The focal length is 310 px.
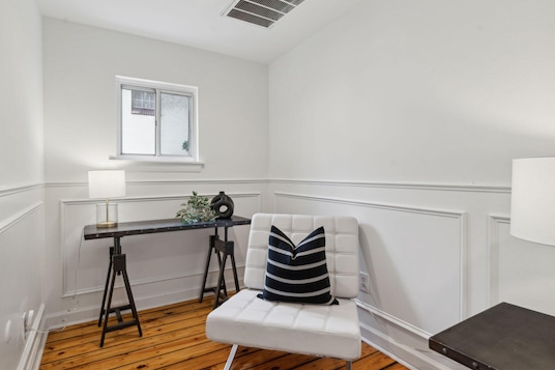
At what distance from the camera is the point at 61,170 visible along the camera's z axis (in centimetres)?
242

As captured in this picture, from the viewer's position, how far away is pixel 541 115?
1.40 m

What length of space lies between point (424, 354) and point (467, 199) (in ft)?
3.20

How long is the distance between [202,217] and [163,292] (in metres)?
0.83

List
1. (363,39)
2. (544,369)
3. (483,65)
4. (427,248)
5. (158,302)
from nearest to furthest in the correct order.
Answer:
(544,369) < (483,65) < (427,248) < (363,39) < (158,302)

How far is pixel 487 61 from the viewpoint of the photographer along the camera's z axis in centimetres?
157

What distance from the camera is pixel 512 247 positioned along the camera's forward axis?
1.50 meters

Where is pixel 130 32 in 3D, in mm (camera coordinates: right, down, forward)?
(-1296, -1345, 2632)

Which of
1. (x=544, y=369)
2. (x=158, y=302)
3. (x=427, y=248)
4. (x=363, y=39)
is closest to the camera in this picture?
(x=544, y=369)

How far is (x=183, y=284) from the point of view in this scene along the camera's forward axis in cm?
296

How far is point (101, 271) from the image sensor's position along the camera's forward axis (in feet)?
8.53

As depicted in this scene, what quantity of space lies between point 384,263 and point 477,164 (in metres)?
0.88

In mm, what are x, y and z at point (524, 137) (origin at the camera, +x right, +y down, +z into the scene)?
(1157, -225, 1452)

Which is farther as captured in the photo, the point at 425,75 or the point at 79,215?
the point at 79,215

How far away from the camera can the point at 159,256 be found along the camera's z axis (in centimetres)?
284

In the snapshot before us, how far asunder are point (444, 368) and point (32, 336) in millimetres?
2405

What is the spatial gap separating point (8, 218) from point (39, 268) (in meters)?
1.13

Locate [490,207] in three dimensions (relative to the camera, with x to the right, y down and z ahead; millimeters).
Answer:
(1071, 113, 1566)

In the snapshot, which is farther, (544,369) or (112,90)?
(112,90)

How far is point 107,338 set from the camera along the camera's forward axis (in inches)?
89.4

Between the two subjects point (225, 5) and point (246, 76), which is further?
point (246, 76)

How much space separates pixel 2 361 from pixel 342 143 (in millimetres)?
2288

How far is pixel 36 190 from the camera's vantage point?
80.6 inches
